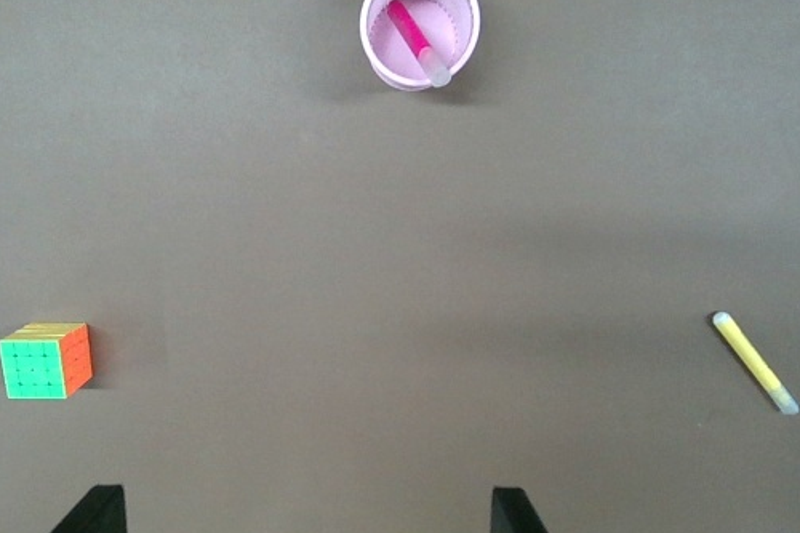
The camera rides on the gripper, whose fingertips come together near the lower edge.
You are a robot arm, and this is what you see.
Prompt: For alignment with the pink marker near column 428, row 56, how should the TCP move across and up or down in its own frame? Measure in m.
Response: 0.070 meters to the right / 0.213 meters up

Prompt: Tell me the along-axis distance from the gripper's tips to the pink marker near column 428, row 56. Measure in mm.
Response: 326 millimeters

